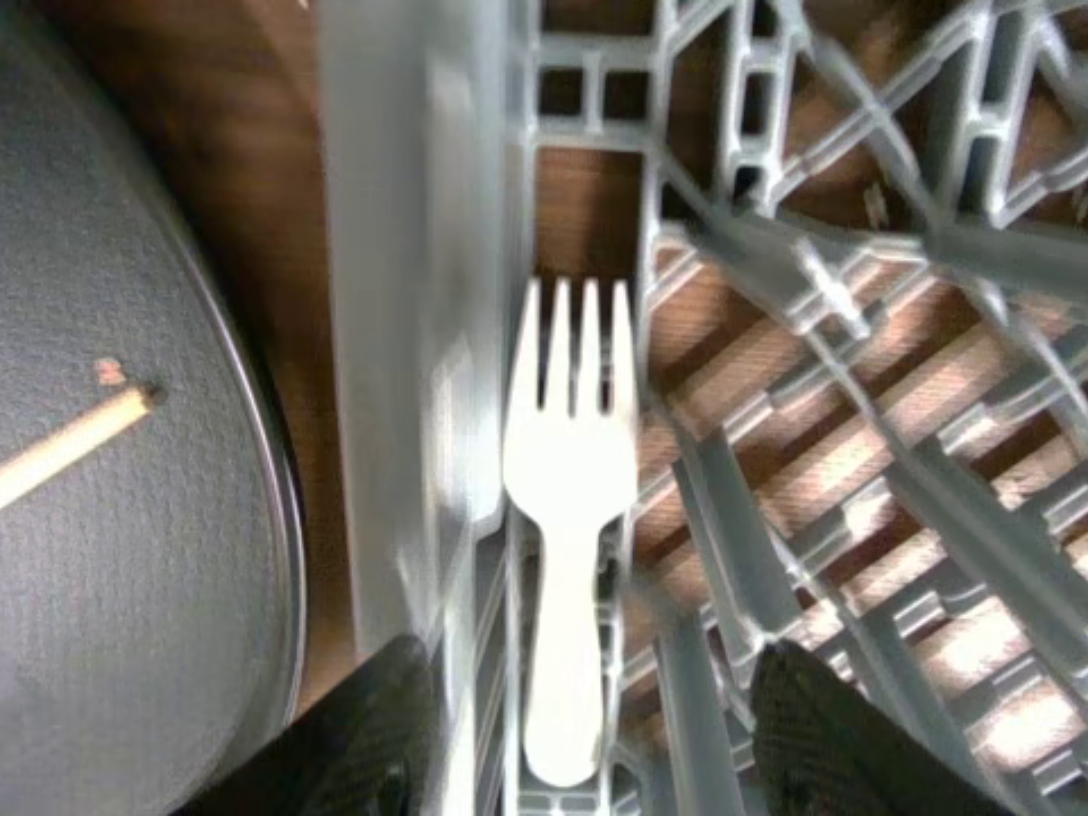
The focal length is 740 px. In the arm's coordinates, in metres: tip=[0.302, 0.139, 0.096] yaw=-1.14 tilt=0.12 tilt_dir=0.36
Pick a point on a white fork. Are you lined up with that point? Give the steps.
White fork: at (567, 438)
Where the gripper would land: (592, 468)
Gap right in the picture ≈ -0.006 m
Gap up in the picture ≈ 0.007 m
Picture right, in the arm's axes = (cos(yaw), sin(yaw)) = (cos(-1.14), sin(-1.14)) = (0.418, -0.909)
Picture up, in the arm's axes = (-sin(yaw), cos(yaw)) = (0.909, 0.418)
Move = gap right × picture right + gap up × picture up = -0.006 × (0.418, -0.909) + 0.007 × (0.909, 0.418) = (0.004, 0.008) m
Goal = tip + move = (0.302, 0.139) + (0.004, 0.008) = (0.306, 0.147) m
Distance to move = √(0.004² + 0.008²) = 0.009 m
Lined up (within 0.02 m)? 0.009 < 0.02, so yes
